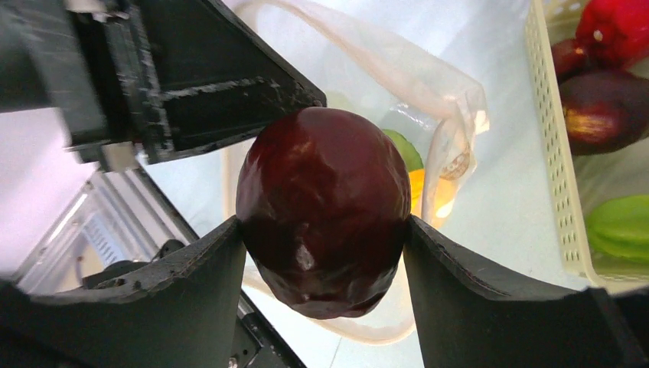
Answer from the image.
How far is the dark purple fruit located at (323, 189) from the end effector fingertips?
44 mm

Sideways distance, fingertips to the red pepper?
Right 256 mm

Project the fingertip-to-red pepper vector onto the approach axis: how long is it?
210 mm

